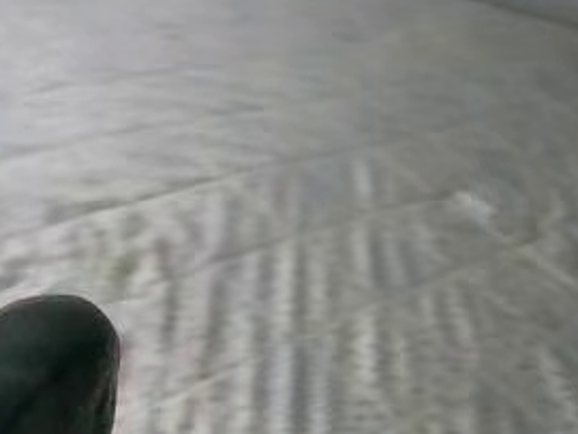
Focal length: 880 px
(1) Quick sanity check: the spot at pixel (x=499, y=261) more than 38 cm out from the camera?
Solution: yes
